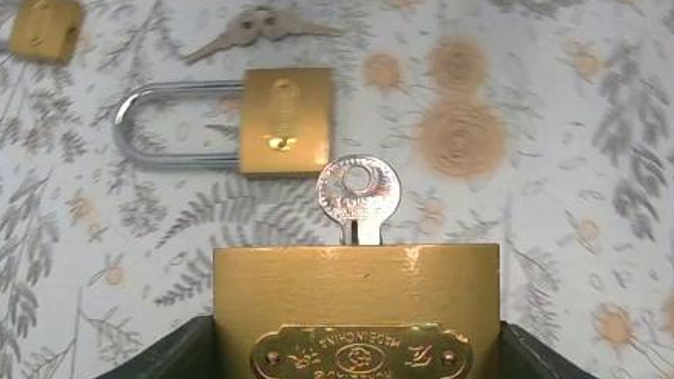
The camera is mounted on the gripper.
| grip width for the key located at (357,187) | 0.7 inches |
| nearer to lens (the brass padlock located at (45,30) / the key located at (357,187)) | The key |
